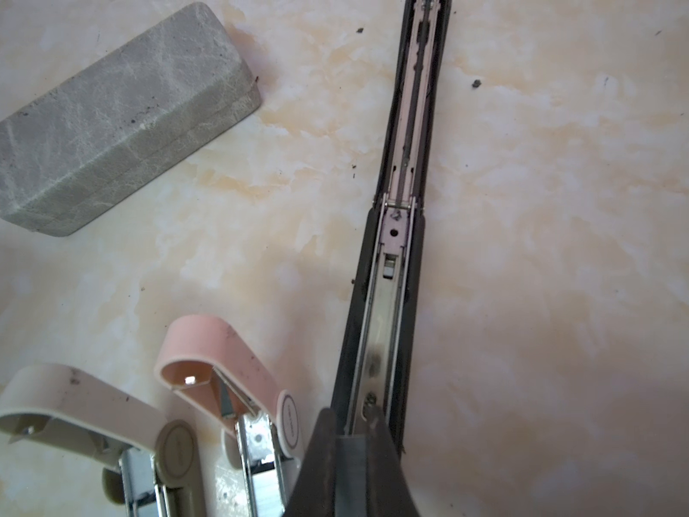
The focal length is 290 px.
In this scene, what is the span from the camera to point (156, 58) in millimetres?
175

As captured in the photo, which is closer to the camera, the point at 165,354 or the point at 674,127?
the point at 165,354

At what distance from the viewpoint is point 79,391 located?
103 mm

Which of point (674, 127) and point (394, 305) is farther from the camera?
point (674, 127)

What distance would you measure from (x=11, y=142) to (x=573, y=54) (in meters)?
0.344

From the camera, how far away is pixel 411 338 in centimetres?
14.1

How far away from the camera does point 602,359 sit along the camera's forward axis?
0.135 m

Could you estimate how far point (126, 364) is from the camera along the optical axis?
164 mm

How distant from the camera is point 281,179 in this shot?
183mm

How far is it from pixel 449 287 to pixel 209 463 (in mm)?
147

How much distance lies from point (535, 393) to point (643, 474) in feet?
0.160

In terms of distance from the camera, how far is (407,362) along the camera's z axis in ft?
0.449

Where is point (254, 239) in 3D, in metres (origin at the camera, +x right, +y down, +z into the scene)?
(-0.054, -0.011, 0.174)

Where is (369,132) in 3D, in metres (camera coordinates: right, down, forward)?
(0.016, -0.075, 0.184)

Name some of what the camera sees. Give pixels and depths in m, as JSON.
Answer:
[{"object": "black stapler", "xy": [388, 291], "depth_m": 0.129}]

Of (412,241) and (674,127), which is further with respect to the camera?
(674,127)

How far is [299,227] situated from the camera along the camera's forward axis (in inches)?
6.79

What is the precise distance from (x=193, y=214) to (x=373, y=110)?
0.131m
